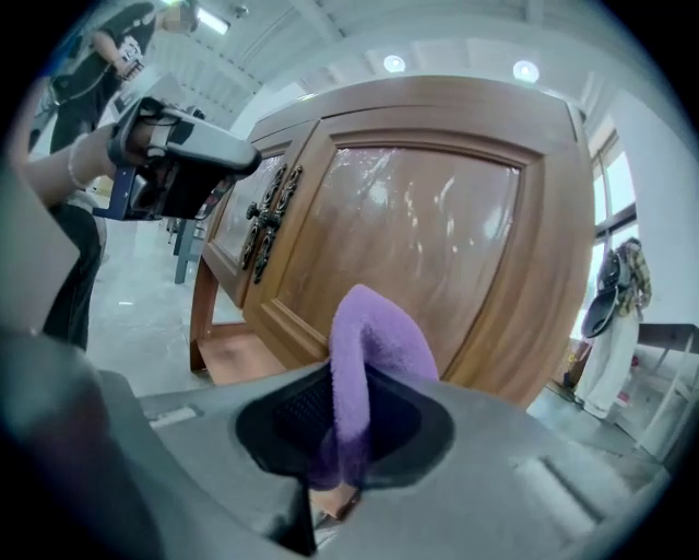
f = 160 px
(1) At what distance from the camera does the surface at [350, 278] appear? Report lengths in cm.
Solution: 12.9cm
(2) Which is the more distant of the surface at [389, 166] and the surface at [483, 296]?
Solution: The surface at [389, 166]
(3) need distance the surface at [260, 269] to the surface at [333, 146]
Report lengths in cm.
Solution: 15.9cm
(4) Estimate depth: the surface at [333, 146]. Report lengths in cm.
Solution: 14.8cm
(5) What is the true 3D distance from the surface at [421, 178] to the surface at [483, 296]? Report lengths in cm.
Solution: 9.3cm
